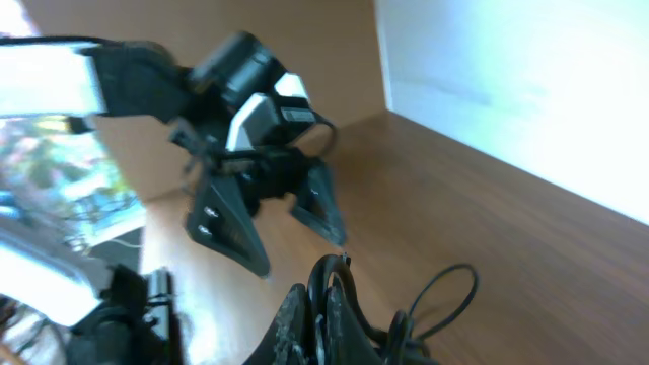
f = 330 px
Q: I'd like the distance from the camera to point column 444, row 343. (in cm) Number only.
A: 42.8
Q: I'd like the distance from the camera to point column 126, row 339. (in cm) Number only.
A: 38.1
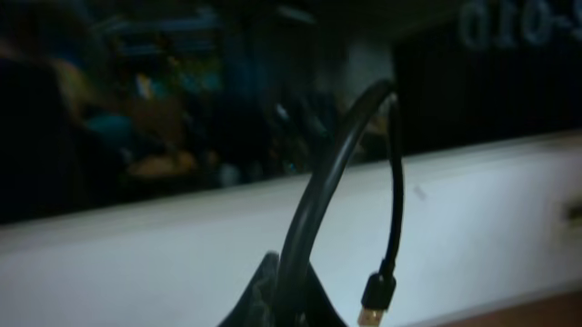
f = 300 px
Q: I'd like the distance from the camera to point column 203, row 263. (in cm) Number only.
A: 55.8
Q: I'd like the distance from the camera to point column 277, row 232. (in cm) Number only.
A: 57.5
